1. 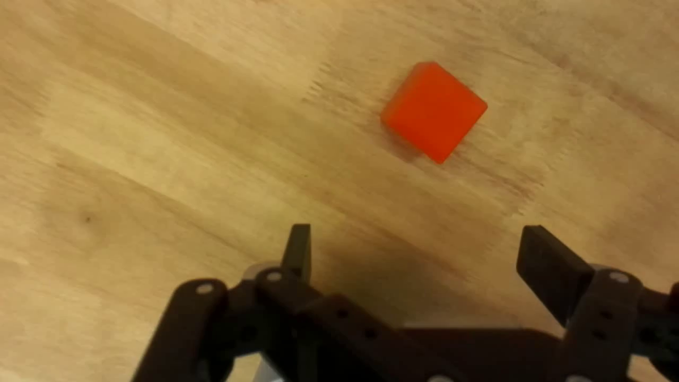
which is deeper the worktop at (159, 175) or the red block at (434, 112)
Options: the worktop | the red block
the worktop
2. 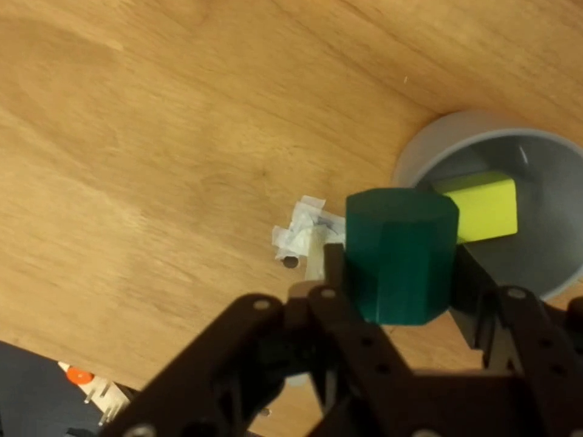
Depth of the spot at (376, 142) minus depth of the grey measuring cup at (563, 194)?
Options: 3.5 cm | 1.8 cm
3.5 cm
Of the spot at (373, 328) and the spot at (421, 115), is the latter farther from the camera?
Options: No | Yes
Yes
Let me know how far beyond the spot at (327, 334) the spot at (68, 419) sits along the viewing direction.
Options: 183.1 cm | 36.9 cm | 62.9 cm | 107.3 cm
62.9 cm
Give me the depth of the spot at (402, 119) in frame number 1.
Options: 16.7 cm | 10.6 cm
16.7 cm
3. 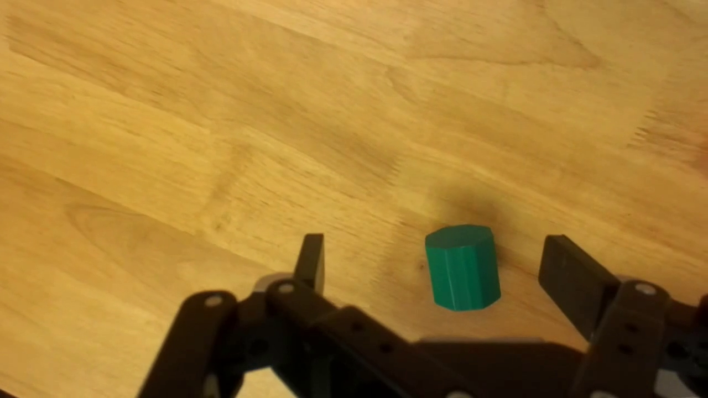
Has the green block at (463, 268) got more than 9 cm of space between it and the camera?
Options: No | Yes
Yes
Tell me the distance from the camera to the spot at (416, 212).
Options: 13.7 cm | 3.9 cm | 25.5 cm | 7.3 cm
25.5 cm
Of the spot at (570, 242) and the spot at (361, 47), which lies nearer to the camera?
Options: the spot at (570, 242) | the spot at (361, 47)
the spot at (570, 242)
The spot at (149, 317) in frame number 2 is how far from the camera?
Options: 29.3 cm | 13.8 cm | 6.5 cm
29.3 cm
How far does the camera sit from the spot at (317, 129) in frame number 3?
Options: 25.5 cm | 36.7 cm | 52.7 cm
25.5 cm
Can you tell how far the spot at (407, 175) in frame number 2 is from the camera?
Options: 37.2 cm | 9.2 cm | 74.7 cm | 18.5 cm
18.5 cm
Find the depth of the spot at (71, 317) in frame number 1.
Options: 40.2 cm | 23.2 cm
23.2 cm
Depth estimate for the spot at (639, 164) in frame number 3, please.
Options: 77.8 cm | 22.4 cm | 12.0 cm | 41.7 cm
22.4 cm
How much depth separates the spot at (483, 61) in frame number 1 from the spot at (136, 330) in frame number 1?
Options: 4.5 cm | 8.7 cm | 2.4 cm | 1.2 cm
4.5 cm
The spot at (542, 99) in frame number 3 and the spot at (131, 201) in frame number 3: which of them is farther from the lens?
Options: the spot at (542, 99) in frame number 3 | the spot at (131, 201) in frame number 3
the spot at (131, 201) in frame number 3
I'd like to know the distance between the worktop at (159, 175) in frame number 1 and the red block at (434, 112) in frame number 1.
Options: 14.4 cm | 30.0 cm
14.4 cm
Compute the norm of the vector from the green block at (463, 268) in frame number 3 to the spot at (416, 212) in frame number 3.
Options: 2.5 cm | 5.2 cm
5.2 cm
